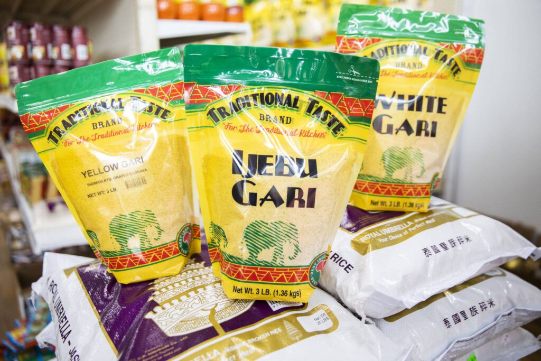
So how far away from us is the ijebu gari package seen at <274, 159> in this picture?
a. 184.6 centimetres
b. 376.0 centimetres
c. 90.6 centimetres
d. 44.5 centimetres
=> d
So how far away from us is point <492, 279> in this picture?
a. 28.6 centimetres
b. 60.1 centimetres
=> b
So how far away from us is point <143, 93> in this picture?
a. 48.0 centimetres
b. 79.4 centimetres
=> a
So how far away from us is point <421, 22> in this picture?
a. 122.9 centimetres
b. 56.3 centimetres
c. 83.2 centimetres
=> b
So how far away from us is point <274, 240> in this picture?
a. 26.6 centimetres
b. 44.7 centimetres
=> b
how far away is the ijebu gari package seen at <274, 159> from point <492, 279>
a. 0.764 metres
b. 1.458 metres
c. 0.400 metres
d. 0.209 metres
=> c
